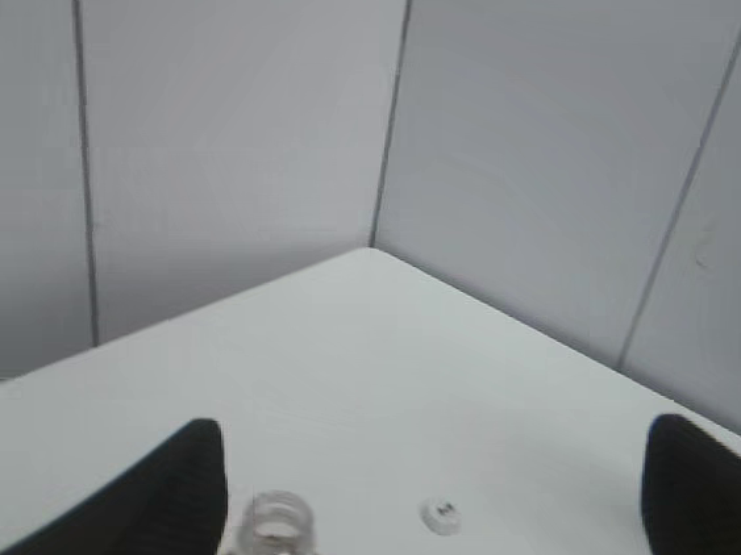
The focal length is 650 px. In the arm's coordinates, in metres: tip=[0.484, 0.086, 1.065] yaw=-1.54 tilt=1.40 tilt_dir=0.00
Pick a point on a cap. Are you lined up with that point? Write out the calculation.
Cap: pixel (444, 513)
Where the gripper would land if lowered straight down: below the image
Offset right in the image ≈ 0.067 m
Offset up in the image ≈ 0.263 m
Image right, in the arm's axes = (cos(yaw), sin(yaw)) = (cos(-1.54), sin(-1.54)) = (0.031, -1.000)
Image up, in the arm's axes = (-sin(yaw), cos(yaw)) = (1.000, 0.031)
Move = offset right * image right + offset up * image up = 0.067 * (0.031, -1.000) + 0.263 * (1.000, 0.031) = (0.265, -0.059) m
Target = tip + move = (0.484, 0.086) + (0.265, -0.059) = (0.749, 0.027) m
Length of the move = sqrt(0.265^2 + (-0.059)^2) = 0.271 m
Lined up (within 0.02 m)? 0.271 >= 0.02, so no
